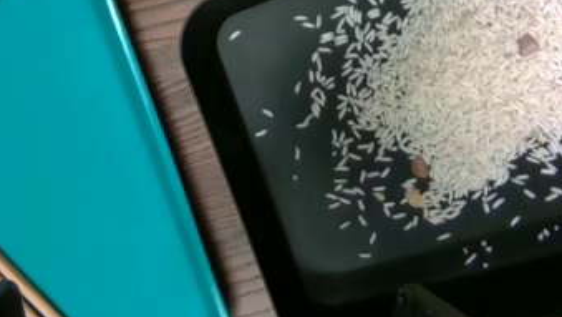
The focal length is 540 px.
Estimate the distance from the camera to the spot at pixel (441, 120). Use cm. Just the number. 27.6
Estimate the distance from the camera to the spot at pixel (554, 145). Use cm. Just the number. 27.7
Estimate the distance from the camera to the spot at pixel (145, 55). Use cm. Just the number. 27.5
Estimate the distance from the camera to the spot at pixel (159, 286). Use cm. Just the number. 30.9
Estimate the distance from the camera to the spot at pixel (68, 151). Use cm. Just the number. 28.9
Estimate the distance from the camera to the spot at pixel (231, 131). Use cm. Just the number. 28.1
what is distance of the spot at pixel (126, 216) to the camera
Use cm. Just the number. 29.8
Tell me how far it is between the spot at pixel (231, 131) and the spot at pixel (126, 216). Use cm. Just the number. 7.9
